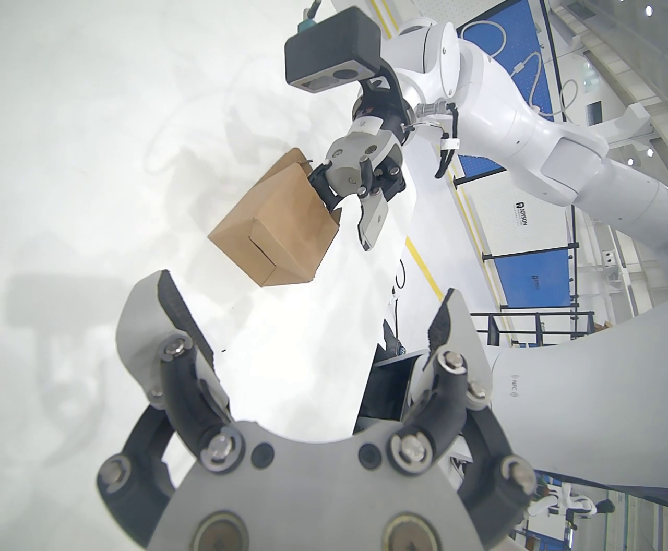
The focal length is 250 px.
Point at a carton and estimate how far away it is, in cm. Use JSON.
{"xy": [276, 230], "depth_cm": 21.0}
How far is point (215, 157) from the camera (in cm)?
25.9
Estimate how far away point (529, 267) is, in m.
3.248
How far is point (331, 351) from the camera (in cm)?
37.3
